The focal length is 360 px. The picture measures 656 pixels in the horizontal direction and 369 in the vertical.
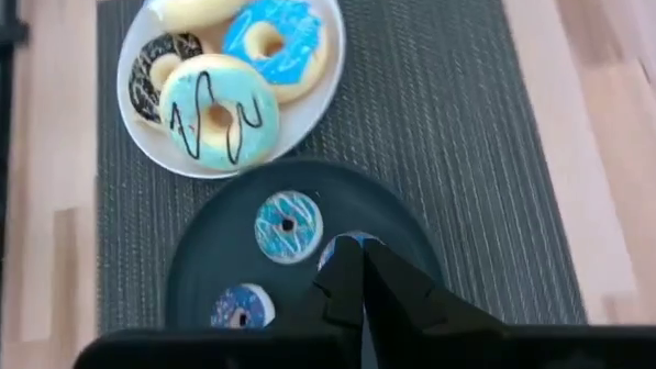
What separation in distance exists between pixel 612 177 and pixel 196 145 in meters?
0.279

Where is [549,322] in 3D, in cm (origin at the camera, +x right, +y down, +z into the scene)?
(13.9, 8.6, 22.1)

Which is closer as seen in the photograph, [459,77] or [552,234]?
[552,234]

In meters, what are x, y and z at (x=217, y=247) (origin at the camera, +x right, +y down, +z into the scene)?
(-0.084, 0.048, 0.269)

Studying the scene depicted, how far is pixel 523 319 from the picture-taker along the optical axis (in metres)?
0.224

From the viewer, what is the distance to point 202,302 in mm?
261

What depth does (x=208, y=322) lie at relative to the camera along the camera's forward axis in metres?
0.258

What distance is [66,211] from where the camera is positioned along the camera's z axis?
31.9 cm

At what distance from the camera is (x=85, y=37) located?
13.93 inches

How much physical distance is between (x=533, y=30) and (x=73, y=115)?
402 millimetres

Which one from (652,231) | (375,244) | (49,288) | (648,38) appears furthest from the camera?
(49,288)

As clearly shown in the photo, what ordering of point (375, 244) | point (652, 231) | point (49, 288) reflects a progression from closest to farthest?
1. point (375, 244)
2. point (652, 231)
3. point (49, 288)

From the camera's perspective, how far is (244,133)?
251 millimetres

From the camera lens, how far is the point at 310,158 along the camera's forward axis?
24.7 centimetres

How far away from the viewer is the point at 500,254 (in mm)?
234

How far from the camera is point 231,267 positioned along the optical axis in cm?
26.5

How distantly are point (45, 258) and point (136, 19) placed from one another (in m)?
0.227

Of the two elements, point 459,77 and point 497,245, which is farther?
point 459,77

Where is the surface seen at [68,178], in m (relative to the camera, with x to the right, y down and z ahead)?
(-0.239, -0.006, 0.326)

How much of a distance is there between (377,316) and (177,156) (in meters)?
0.239

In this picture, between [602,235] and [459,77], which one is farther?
[459,77]

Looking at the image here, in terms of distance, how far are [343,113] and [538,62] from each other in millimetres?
143

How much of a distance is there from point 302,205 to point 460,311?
0.624 feet
